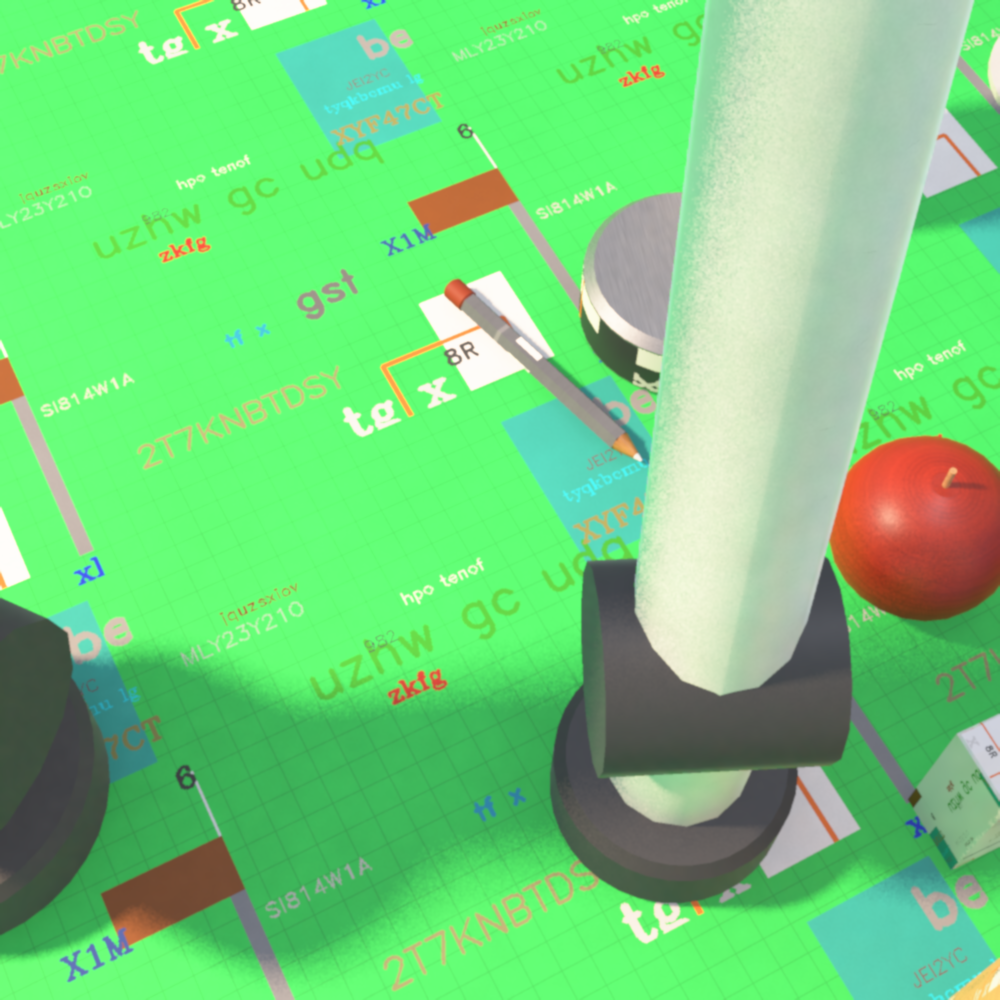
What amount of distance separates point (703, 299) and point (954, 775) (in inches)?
9.95

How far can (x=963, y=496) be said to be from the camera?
21.95 inches

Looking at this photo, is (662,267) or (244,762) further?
(662,267)

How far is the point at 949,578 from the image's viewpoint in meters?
0.557

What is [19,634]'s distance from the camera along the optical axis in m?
0.454

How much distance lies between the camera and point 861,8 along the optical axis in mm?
273

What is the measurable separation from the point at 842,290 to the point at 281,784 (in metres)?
0.318

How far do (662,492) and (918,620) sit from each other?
223 mm

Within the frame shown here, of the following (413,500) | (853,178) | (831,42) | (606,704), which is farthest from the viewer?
(413,500)

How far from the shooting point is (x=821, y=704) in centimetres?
44.1

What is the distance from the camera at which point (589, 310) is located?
2.102 ft

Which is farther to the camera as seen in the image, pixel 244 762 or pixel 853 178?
pixel 244 762

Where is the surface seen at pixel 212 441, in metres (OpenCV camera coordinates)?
(-0.115, -0.023, 0.636)

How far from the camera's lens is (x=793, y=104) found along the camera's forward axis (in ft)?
0.954

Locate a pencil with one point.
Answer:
(540, 368)

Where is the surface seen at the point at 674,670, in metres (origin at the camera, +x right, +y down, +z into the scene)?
(0.048, 0.047, 0.437)

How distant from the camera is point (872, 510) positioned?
0.564 meters

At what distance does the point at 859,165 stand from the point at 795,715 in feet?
0.618
